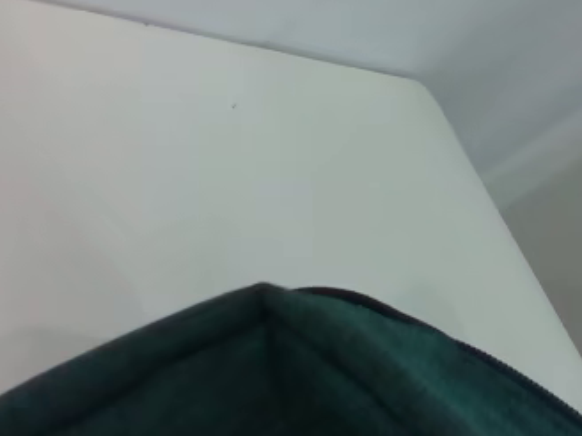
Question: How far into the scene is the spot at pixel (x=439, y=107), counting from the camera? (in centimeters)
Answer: around 90.1 centimeters

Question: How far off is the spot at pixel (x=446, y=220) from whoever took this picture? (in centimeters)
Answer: around 78.2 centimeters

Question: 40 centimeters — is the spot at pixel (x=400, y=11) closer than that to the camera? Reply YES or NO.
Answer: NO

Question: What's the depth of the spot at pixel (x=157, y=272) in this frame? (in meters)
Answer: around 0.488 meters

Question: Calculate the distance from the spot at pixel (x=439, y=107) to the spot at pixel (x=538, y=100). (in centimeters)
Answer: around 26.3 centimeters

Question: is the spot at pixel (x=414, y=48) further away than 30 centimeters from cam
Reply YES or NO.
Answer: YES

